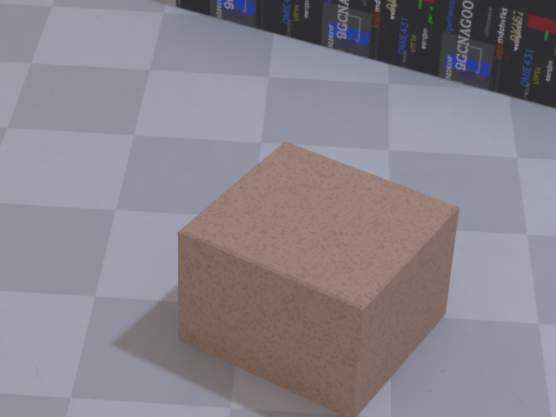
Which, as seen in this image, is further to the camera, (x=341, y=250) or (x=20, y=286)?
(x=20, y=286)

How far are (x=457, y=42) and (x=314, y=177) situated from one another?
6.10 inches

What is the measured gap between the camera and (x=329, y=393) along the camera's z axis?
1.527 feet

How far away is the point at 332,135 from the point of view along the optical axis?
0.596m

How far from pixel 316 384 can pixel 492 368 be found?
0.201 ft

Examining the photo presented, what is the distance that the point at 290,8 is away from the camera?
649 mm

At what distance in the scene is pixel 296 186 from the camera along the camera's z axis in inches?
19.20

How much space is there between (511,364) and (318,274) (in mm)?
81

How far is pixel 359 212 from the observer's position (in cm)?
47.7

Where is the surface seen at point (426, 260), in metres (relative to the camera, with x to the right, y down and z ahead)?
(0.047, 0.016, 0.473)

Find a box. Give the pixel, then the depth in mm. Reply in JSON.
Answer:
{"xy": [315, 276], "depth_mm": 450}

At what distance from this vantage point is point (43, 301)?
1.667ft

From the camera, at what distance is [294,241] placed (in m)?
0.464

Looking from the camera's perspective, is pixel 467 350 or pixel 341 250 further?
pixel 467 350

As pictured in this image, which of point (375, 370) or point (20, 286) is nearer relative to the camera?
point (375, 370)

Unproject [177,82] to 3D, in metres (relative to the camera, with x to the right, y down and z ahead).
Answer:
(-0.041, -0.052, 0.624)

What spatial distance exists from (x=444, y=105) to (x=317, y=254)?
177 millimetres

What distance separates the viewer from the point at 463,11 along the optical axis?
0.613 metres
